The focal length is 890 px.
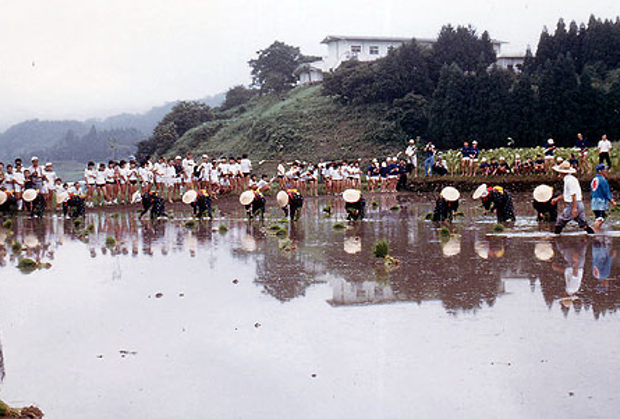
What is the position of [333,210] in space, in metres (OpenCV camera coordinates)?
(0.74, 0.04, 27.93)

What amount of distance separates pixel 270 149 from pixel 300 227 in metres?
55.4

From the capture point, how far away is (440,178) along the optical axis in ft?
120

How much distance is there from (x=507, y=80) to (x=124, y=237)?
57.4 metres

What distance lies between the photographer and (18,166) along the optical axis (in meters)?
28.8

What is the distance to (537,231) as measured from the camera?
18859 millimetres

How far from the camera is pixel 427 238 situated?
59.2ft

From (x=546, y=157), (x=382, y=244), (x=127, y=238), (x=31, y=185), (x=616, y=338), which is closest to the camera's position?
(x=616, y=338)

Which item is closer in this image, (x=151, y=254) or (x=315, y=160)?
(x=151, y=254)

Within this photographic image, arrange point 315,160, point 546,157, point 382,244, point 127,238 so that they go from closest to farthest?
point 382,244, point 127,238, point 546,157, point 315,160

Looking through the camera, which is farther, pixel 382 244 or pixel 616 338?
pixel 382 244

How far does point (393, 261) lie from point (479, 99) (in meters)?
53.2

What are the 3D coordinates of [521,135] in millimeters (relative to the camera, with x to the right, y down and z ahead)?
(14842, -5175, 62379)

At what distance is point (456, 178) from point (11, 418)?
1190 inches

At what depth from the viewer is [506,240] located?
1728 centimetres

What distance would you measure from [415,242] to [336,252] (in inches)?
78.7

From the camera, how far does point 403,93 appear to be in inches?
3090

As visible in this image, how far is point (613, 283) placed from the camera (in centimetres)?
1169

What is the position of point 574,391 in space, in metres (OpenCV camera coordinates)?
(2.10, 1.45, 7.06)

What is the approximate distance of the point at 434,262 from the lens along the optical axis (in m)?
14.3

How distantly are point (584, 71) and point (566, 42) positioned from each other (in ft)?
45.2

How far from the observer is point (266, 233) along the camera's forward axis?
20.2 meters

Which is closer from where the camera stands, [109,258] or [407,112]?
[109,258]
